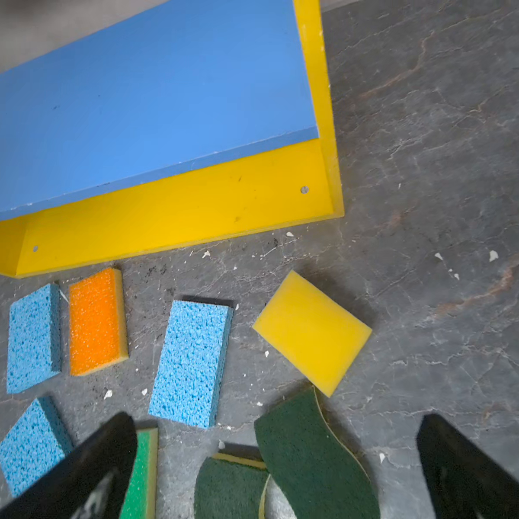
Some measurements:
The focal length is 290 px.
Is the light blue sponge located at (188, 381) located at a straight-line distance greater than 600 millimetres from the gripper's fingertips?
No
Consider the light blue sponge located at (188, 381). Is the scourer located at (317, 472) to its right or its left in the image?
right
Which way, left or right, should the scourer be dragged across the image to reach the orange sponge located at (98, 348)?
left
